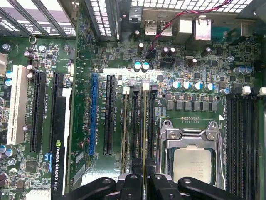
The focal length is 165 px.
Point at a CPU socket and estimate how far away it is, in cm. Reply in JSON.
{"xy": [191, 163], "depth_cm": 18.4}
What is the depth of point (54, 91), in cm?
18.3
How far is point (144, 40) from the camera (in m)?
0.197
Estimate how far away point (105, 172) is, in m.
0.187
